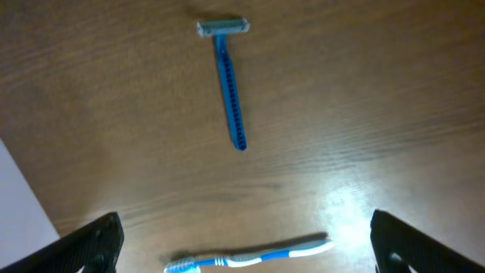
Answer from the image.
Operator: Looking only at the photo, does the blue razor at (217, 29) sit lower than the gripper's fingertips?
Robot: no
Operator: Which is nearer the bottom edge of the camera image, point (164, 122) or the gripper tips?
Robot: the gripper tips
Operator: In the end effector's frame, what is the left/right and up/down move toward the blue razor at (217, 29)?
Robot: left by 1.9 cm and up by 6.7 cm
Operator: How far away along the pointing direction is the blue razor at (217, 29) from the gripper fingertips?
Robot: 14.8 cm
